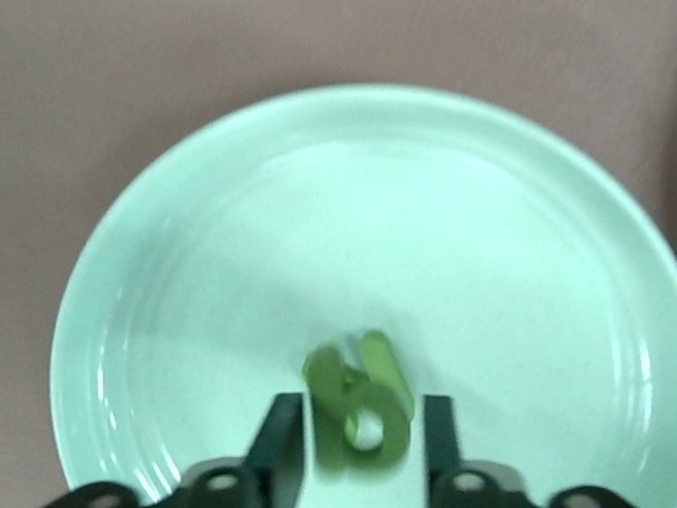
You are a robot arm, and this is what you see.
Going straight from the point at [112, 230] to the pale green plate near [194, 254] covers 2.9 centimetres.
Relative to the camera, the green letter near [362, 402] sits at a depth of 17.1 centimetres.
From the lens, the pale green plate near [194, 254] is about 21.5 centimetres away.
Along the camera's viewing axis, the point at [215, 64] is 20.4 centimetres out.
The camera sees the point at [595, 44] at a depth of 18.7 centimetres.
